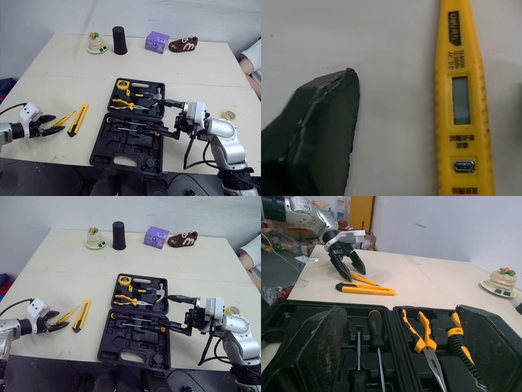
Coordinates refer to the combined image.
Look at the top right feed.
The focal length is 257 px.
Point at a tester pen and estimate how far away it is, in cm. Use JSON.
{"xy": [459, 100], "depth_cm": 8.9}
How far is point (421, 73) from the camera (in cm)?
10.2
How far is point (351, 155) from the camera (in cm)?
8.9
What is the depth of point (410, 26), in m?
0.109
